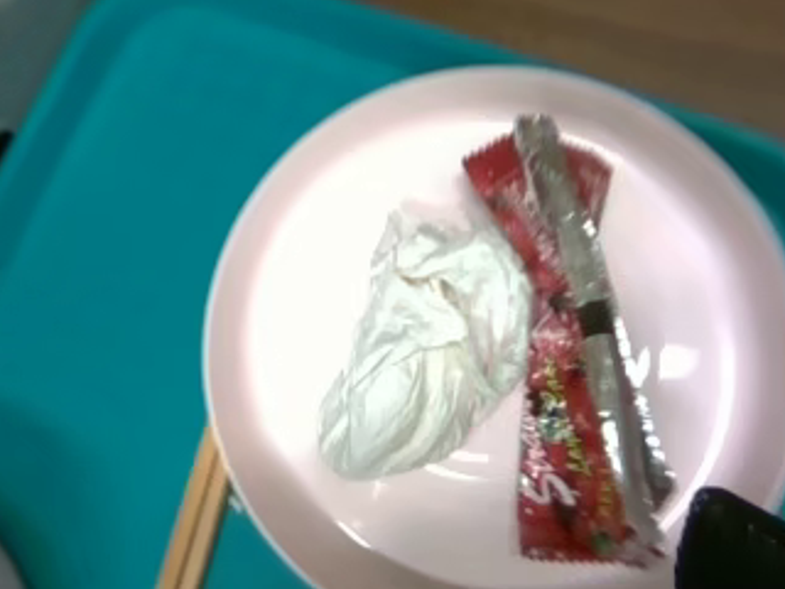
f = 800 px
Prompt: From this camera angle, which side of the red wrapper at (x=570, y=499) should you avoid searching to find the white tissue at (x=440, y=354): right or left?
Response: right

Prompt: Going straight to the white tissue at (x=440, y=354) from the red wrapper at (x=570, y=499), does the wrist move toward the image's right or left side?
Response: left

